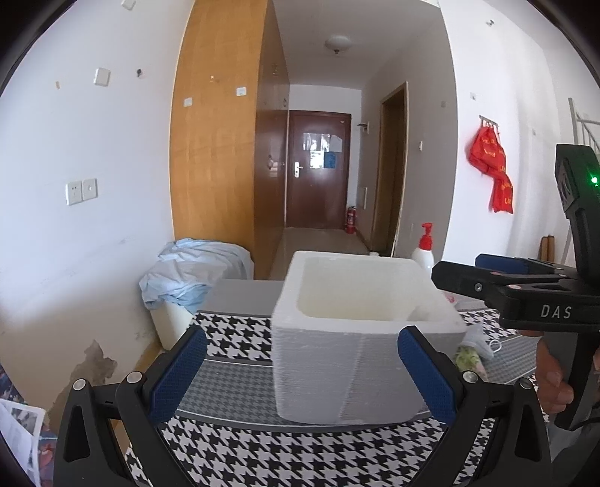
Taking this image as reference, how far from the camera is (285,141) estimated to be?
10.421 ft

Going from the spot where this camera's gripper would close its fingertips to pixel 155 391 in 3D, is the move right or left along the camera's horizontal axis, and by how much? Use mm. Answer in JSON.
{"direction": "left", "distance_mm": 50}

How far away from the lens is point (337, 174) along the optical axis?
11.975 ft

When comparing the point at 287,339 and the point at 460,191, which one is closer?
the point at 287,339

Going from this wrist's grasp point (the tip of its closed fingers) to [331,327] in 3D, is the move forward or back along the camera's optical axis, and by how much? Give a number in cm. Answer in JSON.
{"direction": "forward", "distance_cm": 4.3}

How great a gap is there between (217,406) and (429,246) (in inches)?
17.97

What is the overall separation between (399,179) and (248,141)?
1658 mm

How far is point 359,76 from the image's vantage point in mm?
2543

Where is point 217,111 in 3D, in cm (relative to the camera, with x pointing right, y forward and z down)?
(-51.7, 112.9, -91.7)

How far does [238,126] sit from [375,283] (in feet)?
4.235

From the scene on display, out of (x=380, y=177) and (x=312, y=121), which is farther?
(x=312, y=121)

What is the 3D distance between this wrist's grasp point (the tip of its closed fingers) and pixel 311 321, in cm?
5.2

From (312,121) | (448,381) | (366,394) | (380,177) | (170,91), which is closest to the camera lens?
(448,381)

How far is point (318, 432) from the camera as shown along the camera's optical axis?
0.223 meters

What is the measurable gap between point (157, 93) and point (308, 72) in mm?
2591

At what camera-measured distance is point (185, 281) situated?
3.423 ft

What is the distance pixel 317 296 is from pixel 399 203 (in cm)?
215.5

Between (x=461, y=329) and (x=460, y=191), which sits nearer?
(x=461, y=329)

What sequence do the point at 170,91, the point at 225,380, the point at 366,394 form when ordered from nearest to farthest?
the point at 366,394
the point at 225,380
the point at 170,91

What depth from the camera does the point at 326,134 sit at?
3.385 metres

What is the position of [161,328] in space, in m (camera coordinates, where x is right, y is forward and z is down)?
(-0.811, 1.119, 0.390)

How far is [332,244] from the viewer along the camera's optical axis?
3.217 m

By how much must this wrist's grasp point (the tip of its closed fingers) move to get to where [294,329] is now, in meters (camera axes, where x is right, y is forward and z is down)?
(-0.005, 0.044, 0.019)

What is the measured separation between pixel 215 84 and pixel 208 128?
0.312 m

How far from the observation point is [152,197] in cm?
112.3

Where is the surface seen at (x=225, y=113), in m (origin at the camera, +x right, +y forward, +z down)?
(-0.459, 1.137, -0.896)

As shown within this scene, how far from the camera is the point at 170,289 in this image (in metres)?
1.015
